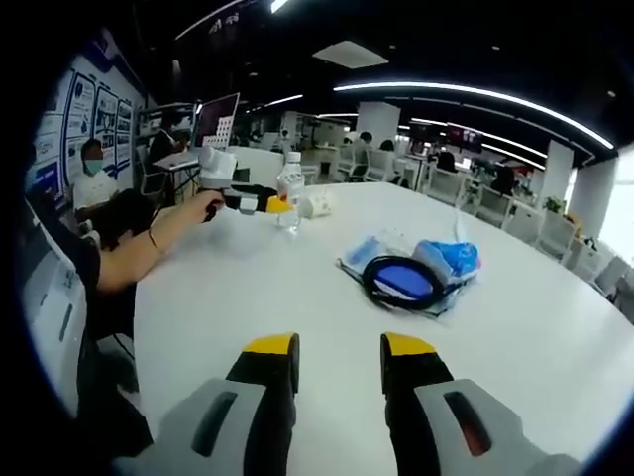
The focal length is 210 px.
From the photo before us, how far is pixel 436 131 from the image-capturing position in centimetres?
349.8

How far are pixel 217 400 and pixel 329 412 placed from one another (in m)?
0.160

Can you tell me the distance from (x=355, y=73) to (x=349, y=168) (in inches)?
100.14

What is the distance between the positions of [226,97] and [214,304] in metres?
0.818

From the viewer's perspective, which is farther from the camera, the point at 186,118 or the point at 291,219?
the point at 186,118

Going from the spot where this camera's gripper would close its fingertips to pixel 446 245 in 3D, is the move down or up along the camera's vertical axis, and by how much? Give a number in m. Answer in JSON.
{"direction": "up", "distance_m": 0.051}

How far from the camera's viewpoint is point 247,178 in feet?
6.587

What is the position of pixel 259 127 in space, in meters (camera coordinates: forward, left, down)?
(4.614, 1.980, -3.001)

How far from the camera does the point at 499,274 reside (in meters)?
0.413

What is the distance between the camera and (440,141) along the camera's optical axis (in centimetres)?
346.5

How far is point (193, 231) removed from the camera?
0.427 m

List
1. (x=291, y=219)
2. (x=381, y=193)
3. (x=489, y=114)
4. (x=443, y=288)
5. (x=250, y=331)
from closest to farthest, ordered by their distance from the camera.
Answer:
1. (x=250, y=331)
2. (x=443, y=288)
3. (x=291, y=219)
4. (x=381, y=193)
5. (x=489, y=114)

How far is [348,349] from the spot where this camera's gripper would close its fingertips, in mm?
123

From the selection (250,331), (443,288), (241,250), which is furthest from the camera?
(241,250)

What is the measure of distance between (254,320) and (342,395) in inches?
5.68

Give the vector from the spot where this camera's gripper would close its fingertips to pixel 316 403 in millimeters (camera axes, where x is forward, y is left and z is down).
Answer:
(35, 30, 102)

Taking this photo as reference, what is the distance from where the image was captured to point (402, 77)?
3.262 metres

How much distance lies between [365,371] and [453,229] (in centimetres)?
60.4

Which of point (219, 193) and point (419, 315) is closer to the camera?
point (419, 315)

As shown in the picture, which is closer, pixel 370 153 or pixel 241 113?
pixel 370 153

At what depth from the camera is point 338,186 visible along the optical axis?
93.9 centimetres

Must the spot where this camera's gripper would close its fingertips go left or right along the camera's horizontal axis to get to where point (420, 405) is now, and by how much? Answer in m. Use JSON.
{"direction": "right", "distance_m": 0.017}

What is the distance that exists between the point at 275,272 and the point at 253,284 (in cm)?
4.8

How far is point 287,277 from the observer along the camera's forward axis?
33.5 cm

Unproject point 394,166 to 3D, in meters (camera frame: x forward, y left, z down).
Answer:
(3.638, -1.110, -1.434)

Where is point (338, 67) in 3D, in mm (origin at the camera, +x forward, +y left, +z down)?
(3444, -66, -3854)

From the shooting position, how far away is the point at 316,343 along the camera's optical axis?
9.08 inches
